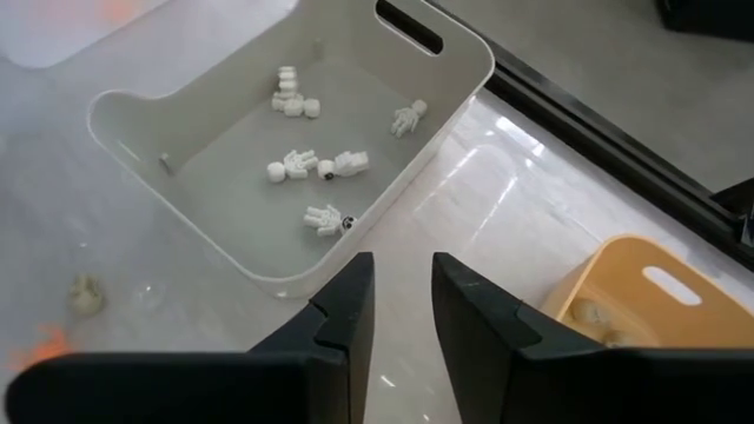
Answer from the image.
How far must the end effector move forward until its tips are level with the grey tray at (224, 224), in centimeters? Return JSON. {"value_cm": 13.0}
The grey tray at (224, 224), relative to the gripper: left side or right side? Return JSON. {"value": "left"}
